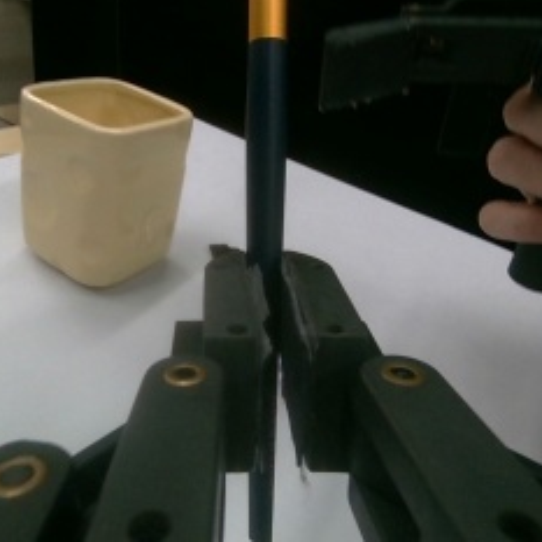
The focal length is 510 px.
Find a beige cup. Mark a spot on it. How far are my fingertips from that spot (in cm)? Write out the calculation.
Where the fingertips would meet: pixel (260, 297), depth ≈ 11.4 cm
Beige cup: pixel (105, 131), depth ≈ 26.5 cm
Forward = object depth - fingertip depth = 26.5 - 11.4 = 15.1 cm
Right of the fingertips ≈ -6.8 cm
Down from the fingertips ≈ -7.7 cm
Total distance = sqrt(forward^2 + right^2 + down^2) = sqrt(15.1^2 + (-6.8)^2 + (-7.7)^2) = 18.3 cm
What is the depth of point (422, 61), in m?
0.171
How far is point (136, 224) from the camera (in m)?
0.311
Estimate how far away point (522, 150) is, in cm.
19.9
